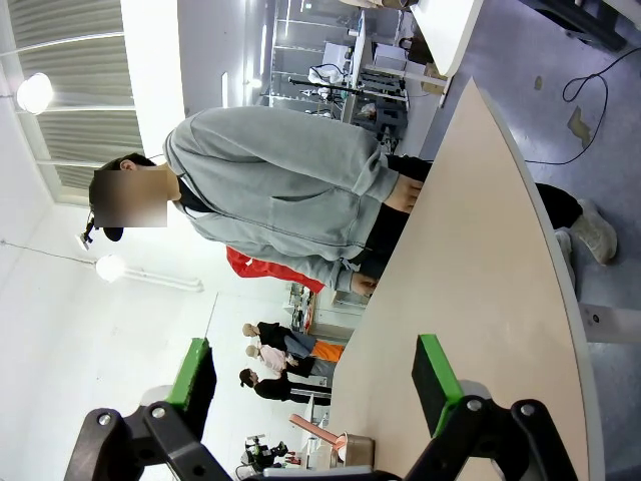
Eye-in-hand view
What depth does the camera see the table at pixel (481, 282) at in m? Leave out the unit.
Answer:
0.36
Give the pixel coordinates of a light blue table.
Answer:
No light blue table visible.
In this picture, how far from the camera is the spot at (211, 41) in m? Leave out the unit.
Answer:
2.96
